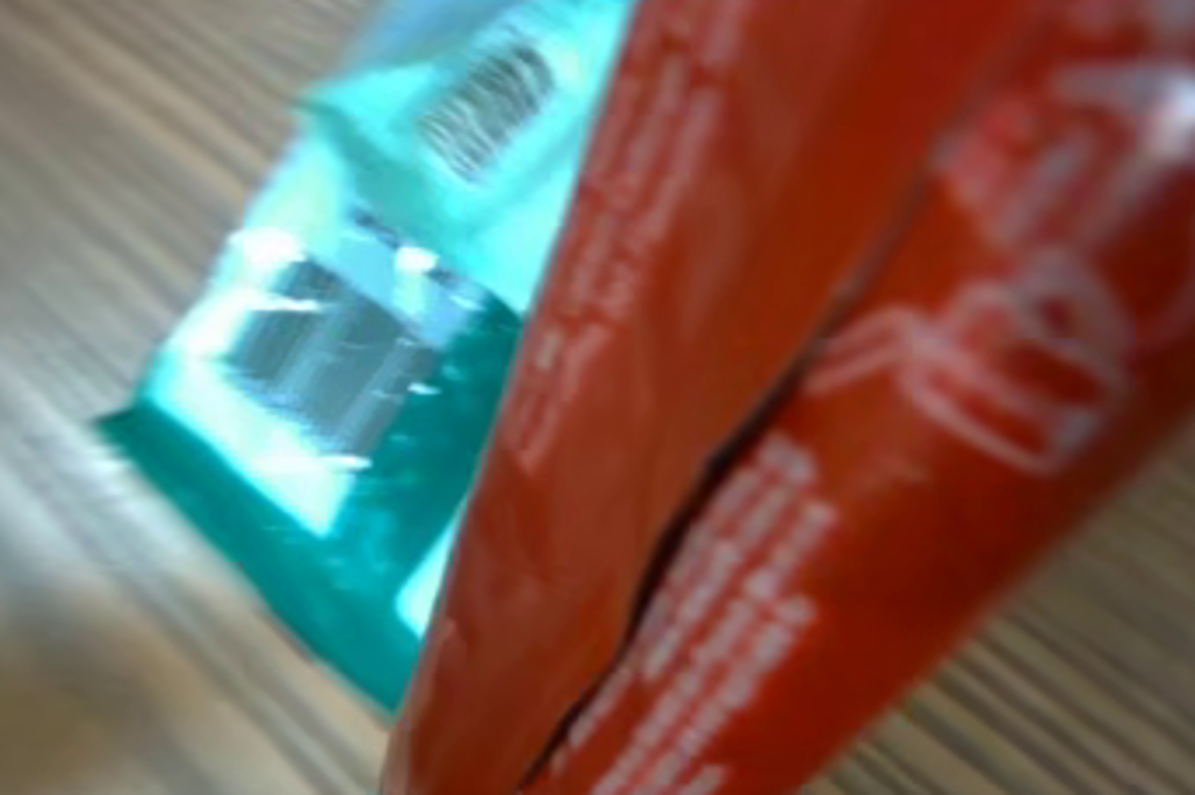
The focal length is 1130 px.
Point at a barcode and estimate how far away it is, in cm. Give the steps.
Pixel: (503, 95)
Edges: (440, 158), (541, 57)
Size in the image = sqrt((541 - 440)^2 + (158 - 57)^2) = 143 px
True size: about 2.2 cm
Distance from the camera = focal length * true size / size in the image = 1130 * 2.2 / 143 = 17.4 cm
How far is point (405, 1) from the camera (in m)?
0.20
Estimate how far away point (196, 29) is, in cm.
23.8
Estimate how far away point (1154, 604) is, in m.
0.17
